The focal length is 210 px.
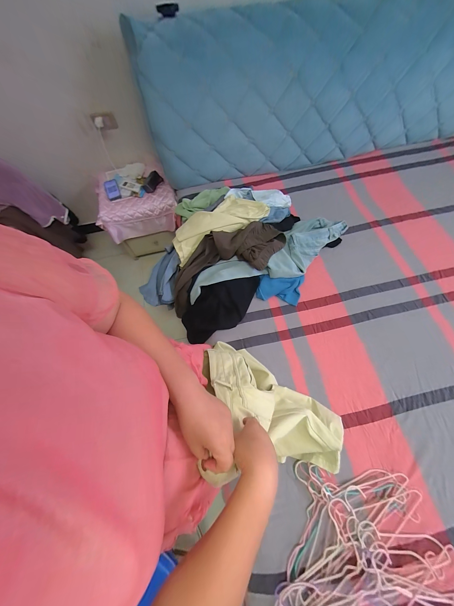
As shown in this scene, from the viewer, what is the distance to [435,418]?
0.71m

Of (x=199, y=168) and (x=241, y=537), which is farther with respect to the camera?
(x=199, y=168)

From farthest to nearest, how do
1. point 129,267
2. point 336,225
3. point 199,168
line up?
1. point 129,267
2. point 199,168
3. point 336,225

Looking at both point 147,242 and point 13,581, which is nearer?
point 13,581

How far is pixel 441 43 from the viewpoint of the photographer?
0.87m

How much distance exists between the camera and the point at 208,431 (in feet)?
0.97

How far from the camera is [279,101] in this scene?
933 millimetres

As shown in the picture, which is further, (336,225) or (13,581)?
(336,225)

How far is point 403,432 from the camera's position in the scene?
27.39 inches

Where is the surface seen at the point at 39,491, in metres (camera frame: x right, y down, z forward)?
(-0.119, 0.119, 0.132)

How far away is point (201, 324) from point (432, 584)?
988 millimetres

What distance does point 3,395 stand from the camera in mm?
132

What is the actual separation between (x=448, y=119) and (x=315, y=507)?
1.90 metres

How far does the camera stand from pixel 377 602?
541 millimetres

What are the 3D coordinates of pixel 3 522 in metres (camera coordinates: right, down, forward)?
(-0.126, 0.124, 0.117)

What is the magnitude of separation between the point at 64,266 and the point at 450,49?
1685 millimetres

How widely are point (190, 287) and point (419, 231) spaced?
1136mm

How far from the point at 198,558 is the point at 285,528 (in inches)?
22.29

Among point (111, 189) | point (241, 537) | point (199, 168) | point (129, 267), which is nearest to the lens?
point (241, 537)

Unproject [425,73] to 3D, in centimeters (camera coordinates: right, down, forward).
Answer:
(89.8, -103.7, 94.3)

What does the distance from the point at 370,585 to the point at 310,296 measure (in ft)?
2.82

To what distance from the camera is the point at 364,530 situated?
0.59m

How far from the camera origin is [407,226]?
1.02 meters
